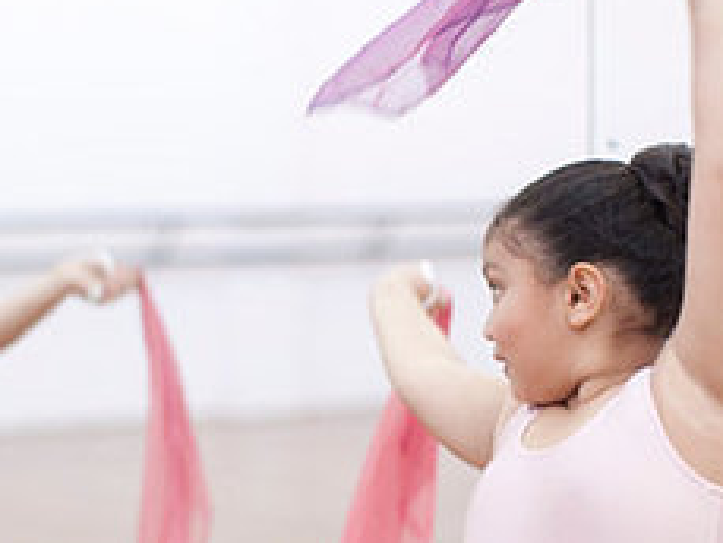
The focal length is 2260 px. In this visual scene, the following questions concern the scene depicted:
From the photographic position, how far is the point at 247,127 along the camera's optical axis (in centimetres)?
445

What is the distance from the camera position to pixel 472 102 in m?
3.11

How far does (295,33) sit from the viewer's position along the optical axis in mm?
4119

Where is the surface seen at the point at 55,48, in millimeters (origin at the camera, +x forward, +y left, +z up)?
(4433, 601, 438)

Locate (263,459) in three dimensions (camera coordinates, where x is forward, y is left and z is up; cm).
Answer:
(406, 18, -34)

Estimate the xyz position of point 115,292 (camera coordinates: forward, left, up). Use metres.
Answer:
(2.58, 0.28, -0.02)

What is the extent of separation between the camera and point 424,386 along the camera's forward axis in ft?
7.06

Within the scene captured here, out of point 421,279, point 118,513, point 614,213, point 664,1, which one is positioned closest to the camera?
point 614,213

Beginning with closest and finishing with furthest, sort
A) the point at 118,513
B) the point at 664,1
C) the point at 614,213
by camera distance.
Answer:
the point at 614,213
the point at 664,1
the point at 118,513

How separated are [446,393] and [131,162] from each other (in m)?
2.42

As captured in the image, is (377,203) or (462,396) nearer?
(462,396)

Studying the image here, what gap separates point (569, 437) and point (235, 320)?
232 centimetres

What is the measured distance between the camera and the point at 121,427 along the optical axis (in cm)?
400

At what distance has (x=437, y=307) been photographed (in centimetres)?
249

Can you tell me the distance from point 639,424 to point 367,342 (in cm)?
202

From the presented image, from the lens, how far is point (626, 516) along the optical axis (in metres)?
1.88

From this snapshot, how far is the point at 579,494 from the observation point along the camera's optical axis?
6.22ft

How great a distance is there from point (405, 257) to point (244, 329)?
58 centimetres

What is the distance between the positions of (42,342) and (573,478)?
2245 mm

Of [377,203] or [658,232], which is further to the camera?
[377,203]

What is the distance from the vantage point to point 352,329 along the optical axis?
4005mm

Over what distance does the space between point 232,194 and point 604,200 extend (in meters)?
2.53

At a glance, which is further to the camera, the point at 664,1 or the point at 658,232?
the point at 664,1
